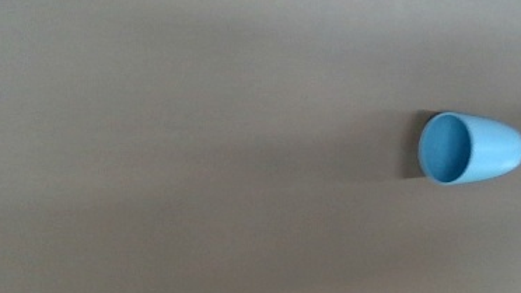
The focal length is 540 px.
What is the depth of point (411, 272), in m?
0.687
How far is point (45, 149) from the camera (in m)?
0.436
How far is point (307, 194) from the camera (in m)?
0.571
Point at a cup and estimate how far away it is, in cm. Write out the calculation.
Pixel: (464, 147)
Edges: (471, 115), (471, 181)
Span in pixels = 181 - 115 = 66 px
Physical span ≈ 7.0 cm
Distance from the camera = focal length · physical span / span in pixels = 540 · 7.0 / 66 = 57.3 cm
